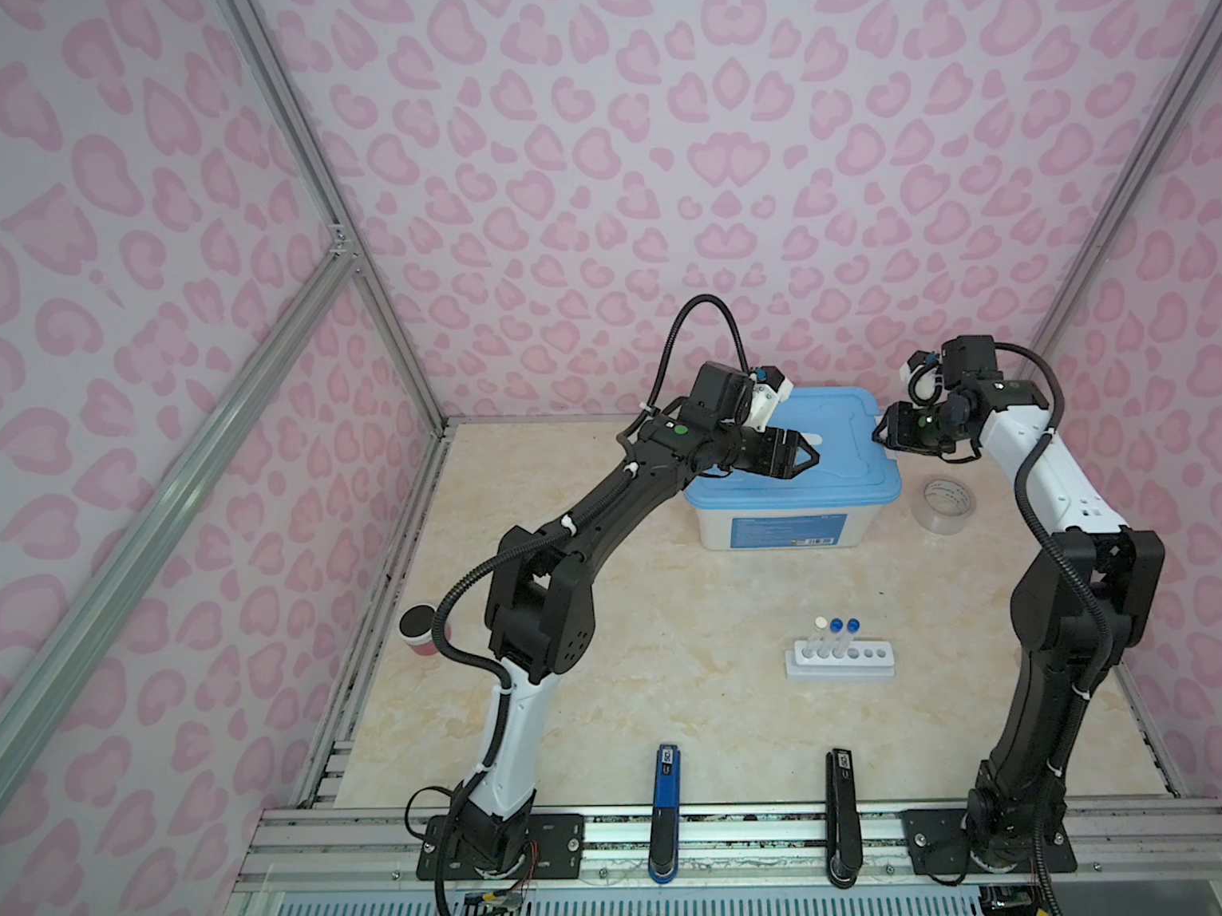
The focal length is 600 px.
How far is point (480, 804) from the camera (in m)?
0.64
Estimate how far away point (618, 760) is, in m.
0.82
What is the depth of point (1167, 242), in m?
0.86
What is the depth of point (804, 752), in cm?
82.1
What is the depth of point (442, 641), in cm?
49.2
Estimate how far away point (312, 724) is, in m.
0.88
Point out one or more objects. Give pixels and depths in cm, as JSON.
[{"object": "cork stoppered test tube", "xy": [820, 623], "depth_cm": 76.9}, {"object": "clear tape roll", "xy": [944, 507], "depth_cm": 108.1}, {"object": "white plastic storage bin", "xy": [827, 527], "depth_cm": 95.6}, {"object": "black stapler", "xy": [844, 842], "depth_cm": 69.8}, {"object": "white test tube rack", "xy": [864, 660], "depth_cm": 85.8}, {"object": "blue stapler", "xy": [664, 838], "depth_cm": 70.9}]
